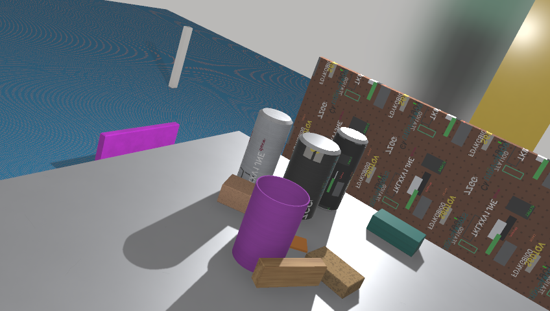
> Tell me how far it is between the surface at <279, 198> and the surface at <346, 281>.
about 13 centimetres
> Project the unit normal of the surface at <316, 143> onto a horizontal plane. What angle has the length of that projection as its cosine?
about 88°
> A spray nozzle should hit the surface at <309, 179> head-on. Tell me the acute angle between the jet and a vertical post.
about 90°
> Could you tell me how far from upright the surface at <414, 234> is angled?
about 90°
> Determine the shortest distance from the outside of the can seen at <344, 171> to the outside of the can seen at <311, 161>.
about 2 centimetres
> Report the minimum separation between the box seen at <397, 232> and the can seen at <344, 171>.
about 6 centimetres
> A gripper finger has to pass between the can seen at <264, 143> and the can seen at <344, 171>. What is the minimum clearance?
about 8 centimetres
